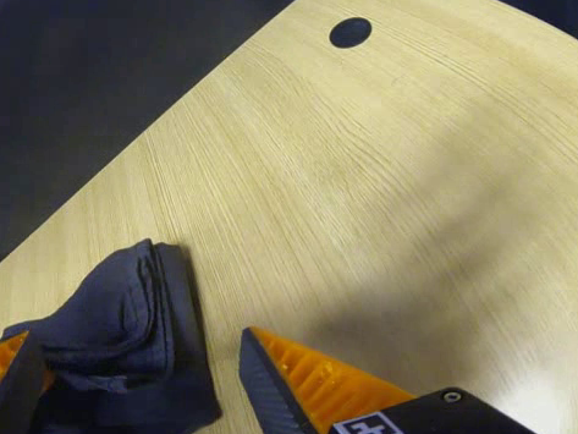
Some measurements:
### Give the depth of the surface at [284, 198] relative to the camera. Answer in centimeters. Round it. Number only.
35

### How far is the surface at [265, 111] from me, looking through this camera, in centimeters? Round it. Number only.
41

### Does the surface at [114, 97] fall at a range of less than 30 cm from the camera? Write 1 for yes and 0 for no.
0

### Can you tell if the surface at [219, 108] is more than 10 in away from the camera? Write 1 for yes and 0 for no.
1

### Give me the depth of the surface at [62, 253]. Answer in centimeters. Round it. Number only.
48

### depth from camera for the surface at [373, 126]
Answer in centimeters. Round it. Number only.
34

